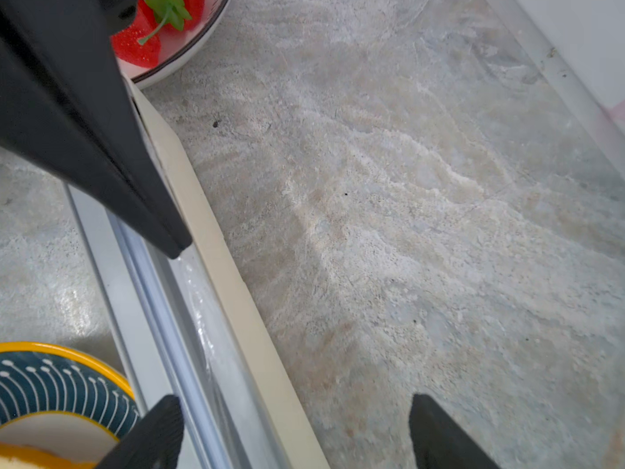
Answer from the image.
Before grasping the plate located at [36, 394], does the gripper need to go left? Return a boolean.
True
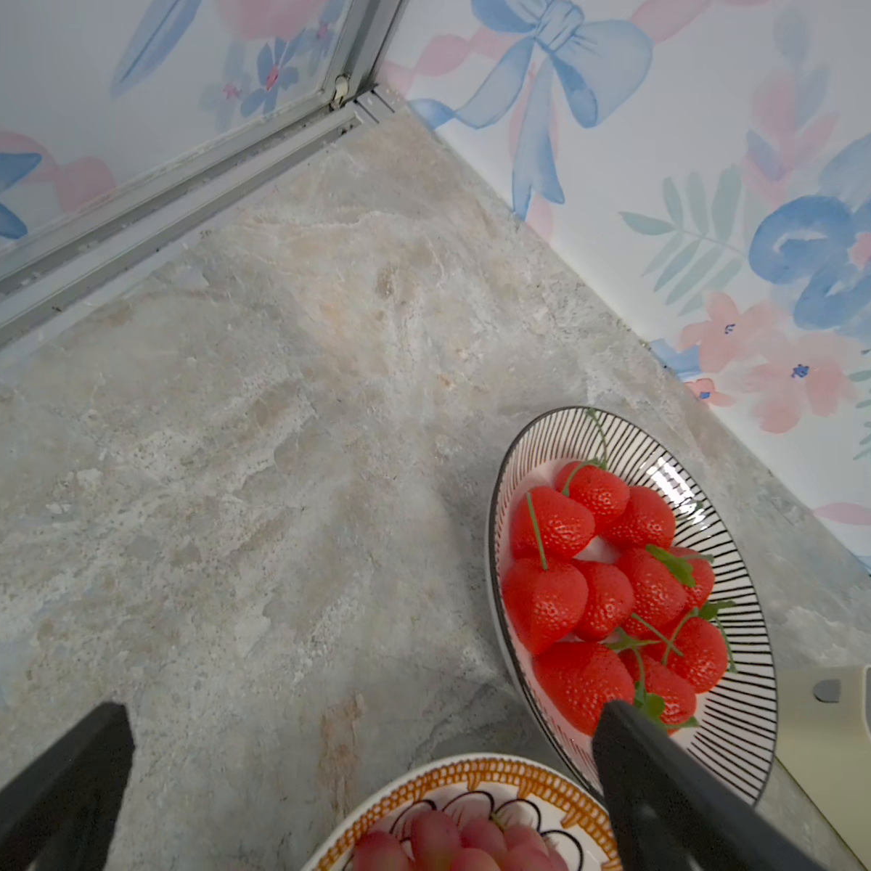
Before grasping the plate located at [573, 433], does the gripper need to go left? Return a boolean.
False
